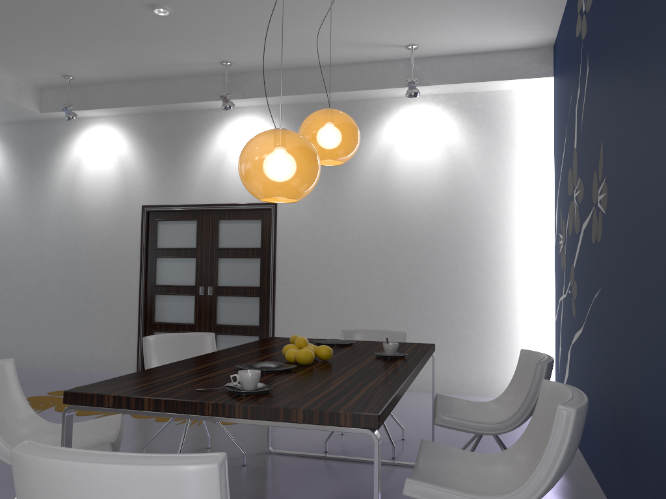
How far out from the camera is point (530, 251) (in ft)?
19.4

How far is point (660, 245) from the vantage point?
222 cm

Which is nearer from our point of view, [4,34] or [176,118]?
[4,34]

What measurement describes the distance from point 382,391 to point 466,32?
4265 mm

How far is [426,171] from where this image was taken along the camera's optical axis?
6.22 meters

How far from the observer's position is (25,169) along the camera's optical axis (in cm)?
755

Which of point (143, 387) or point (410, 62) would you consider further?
point (410, 62)

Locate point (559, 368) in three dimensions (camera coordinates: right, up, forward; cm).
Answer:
(204, -107, 519)

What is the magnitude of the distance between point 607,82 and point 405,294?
134 inches

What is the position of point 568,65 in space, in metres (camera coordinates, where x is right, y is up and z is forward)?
(1.90, 1.48, 4.64)

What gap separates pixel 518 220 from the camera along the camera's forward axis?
5950mm

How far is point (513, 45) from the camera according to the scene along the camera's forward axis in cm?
564

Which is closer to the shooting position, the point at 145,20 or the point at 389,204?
the point at 145,20

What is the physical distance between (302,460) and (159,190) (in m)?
4.33

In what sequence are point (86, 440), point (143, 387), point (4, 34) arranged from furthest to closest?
1. point (4, 34)
2. point (86, 440)
3. point (143, 387)

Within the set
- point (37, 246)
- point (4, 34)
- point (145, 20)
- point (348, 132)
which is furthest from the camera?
point (37, 246)

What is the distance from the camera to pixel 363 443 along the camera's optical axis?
4.19 metres

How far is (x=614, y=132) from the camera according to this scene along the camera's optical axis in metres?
3.01

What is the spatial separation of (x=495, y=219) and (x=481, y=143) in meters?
0.81

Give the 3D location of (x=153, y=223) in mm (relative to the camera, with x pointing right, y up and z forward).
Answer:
(-2191, 322, 7052)

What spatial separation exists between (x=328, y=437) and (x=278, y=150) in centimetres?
236

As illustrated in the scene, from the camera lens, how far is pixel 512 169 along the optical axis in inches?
236

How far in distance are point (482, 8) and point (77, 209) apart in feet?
17.6
